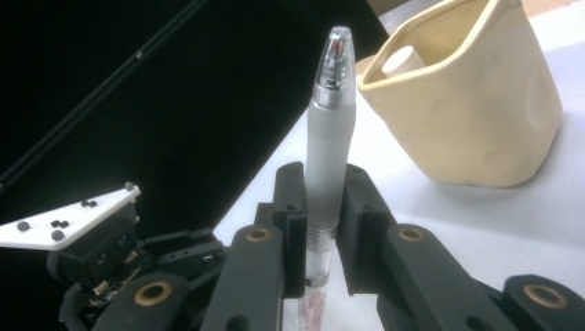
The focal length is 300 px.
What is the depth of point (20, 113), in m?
0.970
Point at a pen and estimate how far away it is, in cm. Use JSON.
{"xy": [331, 106], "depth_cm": 7.2}
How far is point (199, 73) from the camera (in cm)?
121.8
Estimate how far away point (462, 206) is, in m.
0.221
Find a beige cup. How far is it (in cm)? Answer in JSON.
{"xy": [469, 109], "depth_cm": 16.6}
